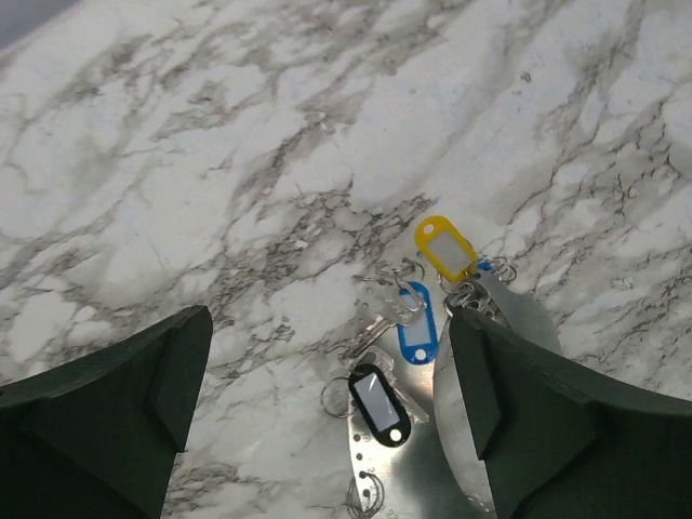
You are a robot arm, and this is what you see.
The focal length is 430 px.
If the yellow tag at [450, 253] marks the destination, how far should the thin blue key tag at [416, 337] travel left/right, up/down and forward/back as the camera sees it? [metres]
right: 0.017 / up: 0.049 / back: 0.013
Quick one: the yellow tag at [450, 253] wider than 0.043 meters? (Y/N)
N.
